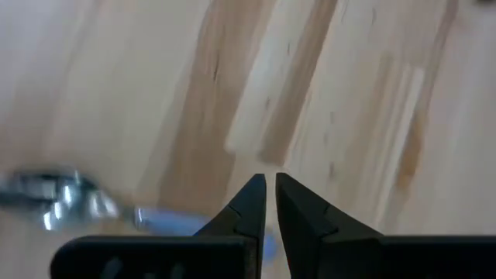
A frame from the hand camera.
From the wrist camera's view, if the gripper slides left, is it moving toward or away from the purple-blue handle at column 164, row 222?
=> toward
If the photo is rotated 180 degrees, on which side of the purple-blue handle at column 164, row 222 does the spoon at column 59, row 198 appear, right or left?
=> right
